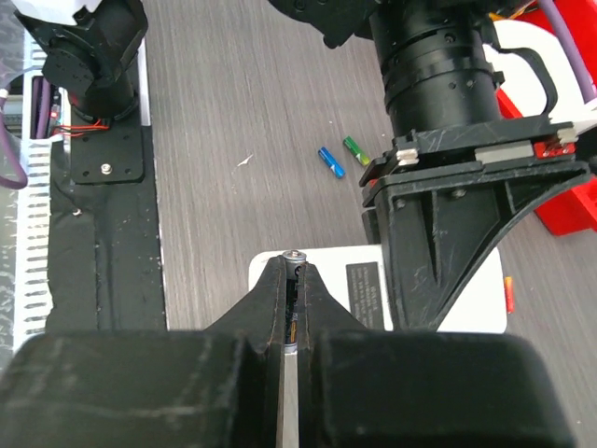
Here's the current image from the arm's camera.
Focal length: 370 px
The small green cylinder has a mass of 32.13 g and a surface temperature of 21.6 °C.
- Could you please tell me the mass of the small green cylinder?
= The small green cylinder has a mass of 32.13 g.
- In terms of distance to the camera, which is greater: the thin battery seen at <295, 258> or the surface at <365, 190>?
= surface at <365, 190>
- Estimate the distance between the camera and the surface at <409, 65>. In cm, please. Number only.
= 19.2
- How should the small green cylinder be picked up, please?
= Pinch it gently around its middle.
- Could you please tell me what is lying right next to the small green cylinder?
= A small blue cylinder is lying next to the green one on the tabletop.
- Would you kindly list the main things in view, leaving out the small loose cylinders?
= Black robot grippers, cables, a red container, a white flat object
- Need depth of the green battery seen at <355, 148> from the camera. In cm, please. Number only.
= 45.1
